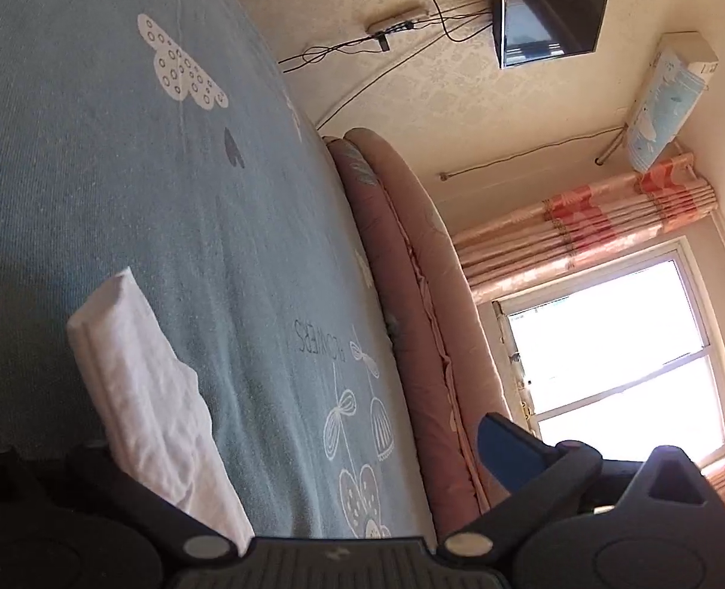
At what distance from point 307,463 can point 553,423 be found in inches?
94.57

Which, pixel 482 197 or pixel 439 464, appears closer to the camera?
pixel 439 464

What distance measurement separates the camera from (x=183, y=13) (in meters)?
0.323

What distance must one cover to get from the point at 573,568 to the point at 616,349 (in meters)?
2.751

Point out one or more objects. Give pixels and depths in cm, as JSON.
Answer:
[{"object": "sleeve", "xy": [151, 385], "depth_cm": 11.3}]

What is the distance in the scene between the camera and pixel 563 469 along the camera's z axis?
8.0 centimetres

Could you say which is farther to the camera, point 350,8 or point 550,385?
point 550,385

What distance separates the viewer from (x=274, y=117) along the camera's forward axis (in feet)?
1.778

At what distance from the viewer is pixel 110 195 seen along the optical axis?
182 millimetres

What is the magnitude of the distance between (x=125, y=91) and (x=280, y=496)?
10.16 inches

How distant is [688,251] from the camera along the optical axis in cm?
227.3

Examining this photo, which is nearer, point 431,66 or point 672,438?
point 431,66

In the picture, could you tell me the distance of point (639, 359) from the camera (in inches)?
90.27

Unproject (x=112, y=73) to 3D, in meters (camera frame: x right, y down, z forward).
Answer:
(-0.140, -0.128, 0.202)

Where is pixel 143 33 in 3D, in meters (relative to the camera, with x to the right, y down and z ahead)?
(-0.150, -0.185, 0.246)

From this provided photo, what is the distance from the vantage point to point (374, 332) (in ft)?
2.478

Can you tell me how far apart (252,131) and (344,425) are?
1.018 feet

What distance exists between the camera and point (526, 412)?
2.328 m
